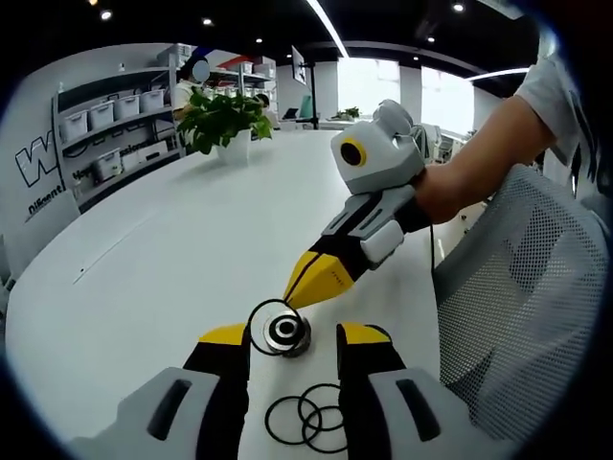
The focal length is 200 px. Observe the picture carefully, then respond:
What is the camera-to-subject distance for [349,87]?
405.2cm

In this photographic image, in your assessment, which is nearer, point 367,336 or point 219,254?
point 367,336

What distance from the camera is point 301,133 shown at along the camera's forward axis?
138.4 centimetres

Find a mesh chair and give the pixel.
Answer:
(536, 287)

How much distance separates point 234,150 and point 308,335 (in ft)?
2.33

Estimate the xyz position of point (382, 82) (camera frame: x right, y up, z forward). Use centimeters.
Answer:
(195.2, 377.6, 373.6)

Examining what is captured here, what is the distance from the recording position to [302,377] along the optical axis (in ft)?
0.46

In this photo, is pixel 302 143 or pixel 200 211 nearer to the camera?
pixel 200 211

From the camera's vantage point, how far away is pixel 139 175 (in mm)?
1732

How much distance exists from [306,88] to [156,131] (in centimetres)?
381.3

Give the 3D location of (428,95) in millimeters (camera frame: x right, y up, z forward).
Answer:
(3106, 3478, 3461)

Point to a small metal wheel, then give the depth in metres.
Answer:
(284, 332), 0.157 metres

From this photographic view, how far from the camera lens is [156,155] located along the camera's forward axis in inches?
70.53

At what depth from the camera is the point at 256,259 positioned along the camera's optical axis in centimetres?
26.6

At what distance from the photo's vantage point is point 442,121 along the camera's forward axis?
361.6 cm

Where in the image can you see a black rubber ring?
[256, 322]

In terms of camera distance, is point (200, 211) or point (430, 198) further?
point (200, 211)

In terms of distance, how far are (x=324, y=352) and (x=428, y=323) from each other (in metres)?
0.11

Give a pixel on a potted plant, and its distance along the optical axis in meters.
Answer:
[222, 118], 0.581 meters

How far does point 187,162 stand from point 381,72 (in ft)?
17.14

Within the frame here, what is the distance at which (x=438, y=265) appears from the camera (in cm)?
23.1
